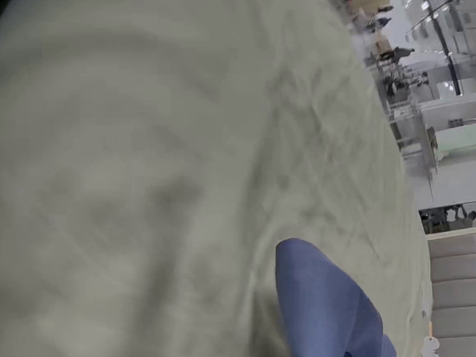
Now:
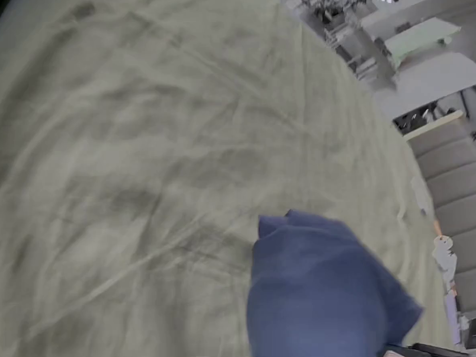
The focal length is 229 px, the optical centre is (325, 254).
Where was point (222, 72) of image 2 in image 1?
[330, 201]
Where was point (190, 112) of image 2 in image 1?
[314, 240]
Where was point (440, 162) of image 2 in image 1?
[449, 270]
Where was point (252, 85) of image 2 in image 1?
[342, 212]
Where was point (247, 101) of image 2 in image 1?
[339, 229]
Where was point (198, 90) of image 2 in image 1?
[318, 219]
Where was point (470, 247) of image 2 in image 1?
[453, 352]
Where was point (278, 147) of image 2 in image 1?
[348, 268]
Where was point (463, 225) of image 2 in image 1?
[452, 332]
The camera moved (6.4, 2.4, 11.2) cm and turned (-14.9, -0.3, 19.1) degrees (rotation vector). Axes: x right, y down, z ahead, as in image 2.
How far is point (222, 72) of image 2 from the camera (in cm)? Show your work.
Same point in image 1: (330, 201)
Lens distortion: too large to triangulate
Estimated depth ~ 14.5 cm
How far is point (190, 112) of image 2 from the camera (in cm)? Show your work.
Same point in image 1: (314, 240)
Lens distortion: too large to triangulate
Estimated depth ~ 11.4 cm
